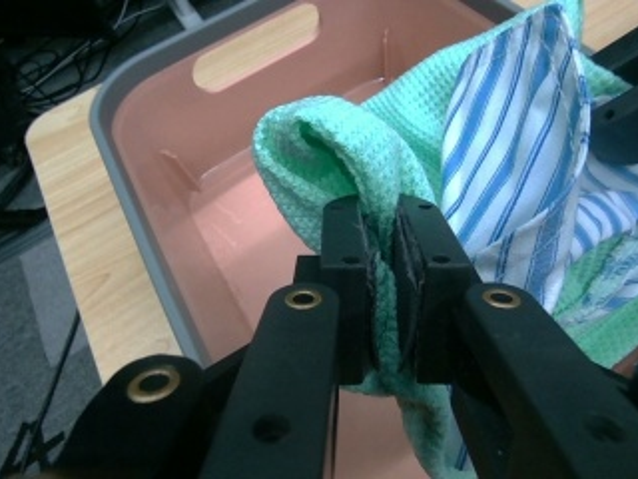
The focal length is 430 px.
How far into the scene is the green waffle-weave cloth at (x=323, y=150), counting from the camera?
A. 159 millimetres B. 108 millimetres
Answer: B
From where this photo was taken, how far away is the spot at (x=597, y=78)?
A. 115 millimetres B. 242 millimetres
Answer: A
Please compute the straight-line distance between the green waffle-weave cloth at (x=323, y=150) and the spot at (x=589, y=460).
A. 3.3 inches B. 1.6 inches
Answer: A
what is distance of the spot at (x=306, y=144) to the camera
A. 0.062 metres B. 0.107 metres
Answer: B
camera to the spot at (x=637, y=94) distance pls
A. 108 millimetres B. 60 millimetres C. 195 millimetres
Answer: A
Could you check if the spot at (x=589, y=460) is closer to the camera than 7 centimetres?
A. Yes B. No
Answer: A
